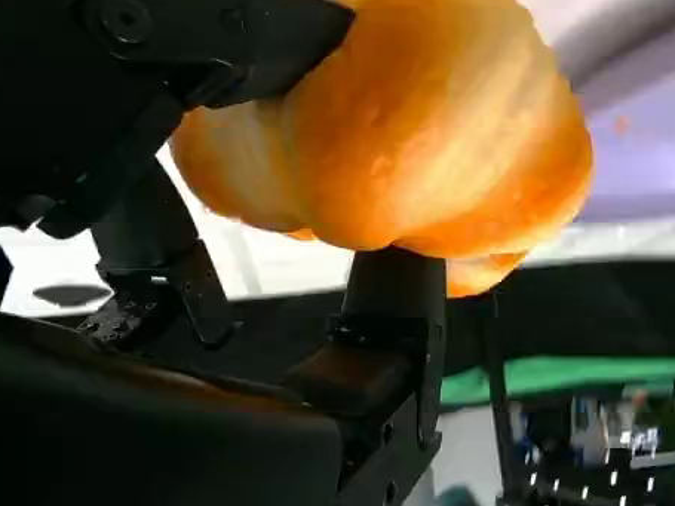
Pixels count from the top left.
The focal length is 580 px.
### I'd like the distance from the camera to pixel column 626, row 255.
~52.2 cm

### quick q: pixel column 665, row 137 farther from cam than pixel column 659, row 253?
No

### Could you estimate how far pixel column 623, row 155 is from the camera?
~29.3 cm

### pixel column 635, row 250 further than 78 cm from cam
No

### Let me know the depth of pixel column 608, row 250.
~50.8 cm

### Say the depth of pixel column 640, row 362.
~84.1 cm

